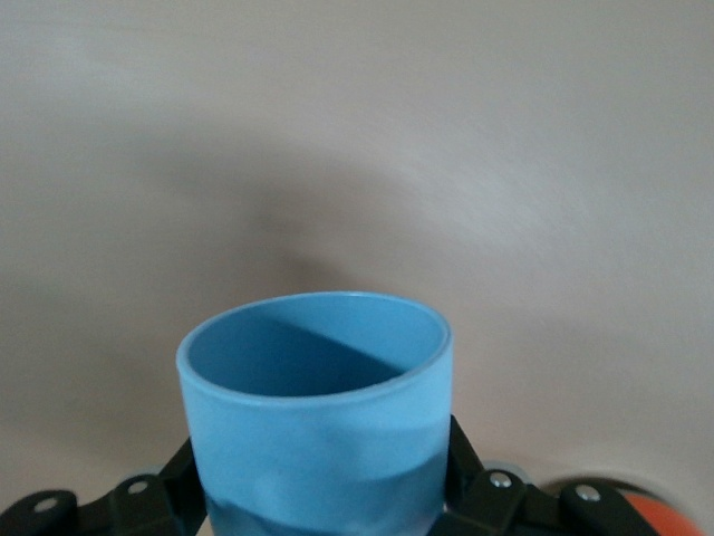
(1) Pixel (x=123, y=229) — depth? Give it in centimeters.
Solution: about 30.9 cm
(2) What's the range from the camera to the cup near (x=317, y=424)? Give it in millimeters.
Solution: about 97 mm
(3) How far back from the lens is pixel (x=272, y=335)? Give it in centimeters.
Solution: about 15.6 cm
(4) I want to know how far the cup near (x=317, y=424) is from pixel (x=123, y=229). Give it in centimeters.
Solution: about 27.4 cm
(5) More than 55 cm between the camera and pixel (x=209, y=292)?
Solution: no
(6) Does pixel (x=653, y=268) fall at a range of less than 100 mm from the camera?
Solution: no
